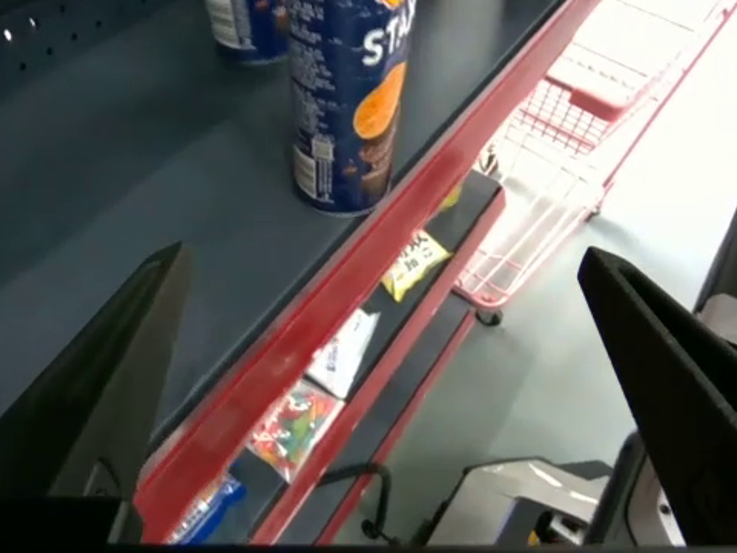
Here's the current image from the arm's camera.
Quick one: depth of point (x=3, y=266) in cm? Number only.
30.2

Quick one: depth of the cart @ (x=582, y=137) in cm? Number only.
84.9

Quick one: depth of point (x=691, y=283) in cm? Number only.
151.5

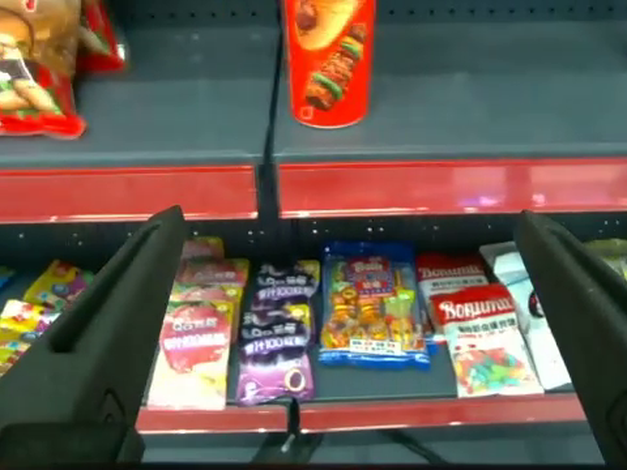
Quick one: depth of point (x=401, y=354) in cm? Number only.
61.5

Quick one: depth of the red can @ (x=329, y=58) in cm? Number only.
30.7

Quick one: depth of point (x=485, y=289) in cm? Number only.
68.0

